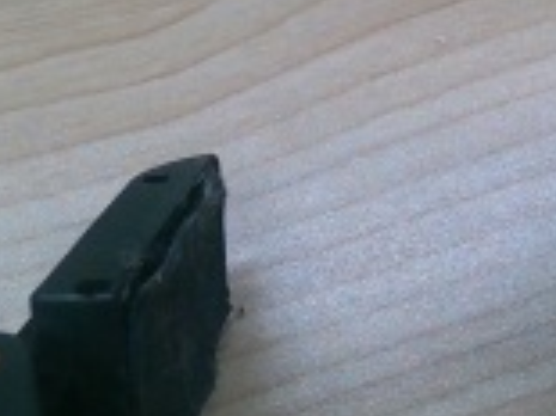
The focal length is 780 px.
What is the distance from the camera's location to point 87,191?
121 millimetres

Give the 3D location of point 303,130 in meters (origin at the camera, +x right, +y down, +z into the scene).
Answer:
(0.004, -0.012, 0.122)

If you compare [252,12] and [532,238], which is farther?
[252,12]

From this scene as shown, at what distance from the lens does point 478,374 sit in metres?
0.102

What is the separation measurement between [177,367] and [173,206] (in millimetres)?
16

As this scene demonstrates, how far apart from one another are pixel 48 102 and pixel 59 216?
0.022m

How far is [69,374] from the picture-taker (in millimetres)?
70

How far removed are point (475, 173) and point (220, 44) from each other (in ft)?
0.157

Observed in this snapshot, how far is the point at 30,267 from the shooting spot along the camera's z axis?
116 millimetres

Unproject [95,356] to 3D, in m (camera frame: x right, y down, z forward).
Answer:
(-0.015, 0.013, 0.069)

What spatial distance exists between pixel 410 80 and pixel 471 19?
0.056 feet

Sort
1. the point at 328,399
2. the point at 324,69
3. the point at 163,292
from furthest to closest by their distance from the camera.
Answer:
the point at 324,69 → the point at 328,399 → the point at 163,292

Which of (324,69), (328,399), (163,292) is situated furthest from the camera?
(324,69)

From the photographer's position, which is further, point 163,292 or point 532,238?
point 532,238

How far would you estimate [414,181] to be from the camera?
0.116 meters

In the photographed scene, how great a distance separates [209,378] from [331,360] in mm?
16

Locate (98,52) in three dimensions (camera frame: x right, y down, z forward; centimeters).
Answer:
(-2.9, -2.6, 13.3)

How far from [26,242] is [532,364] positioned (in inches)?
2.89

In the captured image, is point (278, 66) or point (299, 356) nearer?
point (299, 356)

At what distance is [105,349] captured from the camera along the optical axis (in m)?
0.069

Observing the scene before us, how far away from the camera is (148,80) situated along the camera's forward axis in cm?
12.9

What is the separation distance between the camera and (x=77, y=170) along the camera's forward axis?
123 millimetres

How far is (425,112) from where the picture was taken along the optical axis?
12.1cm
